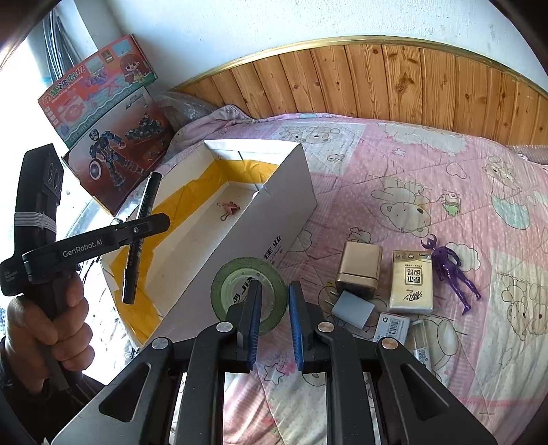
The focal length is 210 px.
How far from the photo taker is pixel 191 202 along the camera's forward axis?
0.384 meters

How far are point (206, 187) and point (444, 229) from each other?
1.491 feet

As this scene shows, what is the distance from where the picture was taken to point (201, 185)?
15.43 inches

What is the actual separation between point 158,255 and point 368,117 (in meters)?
0.646

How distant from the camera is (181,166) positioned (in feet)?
1.154

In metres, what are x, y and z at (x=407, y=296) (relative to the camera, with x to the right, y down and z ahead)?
(0.145, 0.073, 0.192)

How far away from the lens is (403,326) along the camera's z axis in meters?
0.181

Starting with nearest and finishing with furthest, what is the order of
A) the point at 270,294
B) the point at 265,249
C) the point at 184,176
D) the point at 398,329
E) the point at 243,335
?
the point at 243,335
the point at 270,294
the point at 398,329
the point at 265,249
the point at 184,176

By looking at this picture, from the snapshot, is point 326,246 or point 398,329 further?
point 326,246

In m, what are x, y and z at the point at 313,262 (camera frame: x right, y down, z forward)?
(0.051, 0.044, 0.283)

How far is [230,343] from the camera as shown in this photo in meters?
0.074

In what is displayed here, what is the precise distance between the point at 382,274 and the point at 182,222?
0.355 m

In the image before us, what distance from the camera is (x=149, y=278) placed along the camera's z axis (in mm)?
318

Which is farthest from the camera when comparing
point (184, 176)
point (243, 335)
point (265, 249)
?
point (184, 176)

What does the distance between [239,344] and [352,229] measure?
27.9 centimetres

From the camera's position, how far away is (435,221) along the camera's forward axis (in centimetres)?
29.2

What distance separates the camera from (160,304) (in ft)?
0.936

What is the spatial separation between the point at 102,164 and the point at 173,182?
45.7 cm

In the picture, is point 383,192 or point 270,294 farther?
point 383,192

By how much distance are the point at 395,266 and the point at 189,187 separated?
0.369 meters

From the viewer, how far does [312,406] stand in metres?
0.160

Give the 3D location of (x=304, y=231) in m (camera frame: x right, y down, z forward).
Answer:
(0.044, 0.001, 0.321)

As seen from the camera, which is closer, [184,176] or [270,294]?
[270,294]
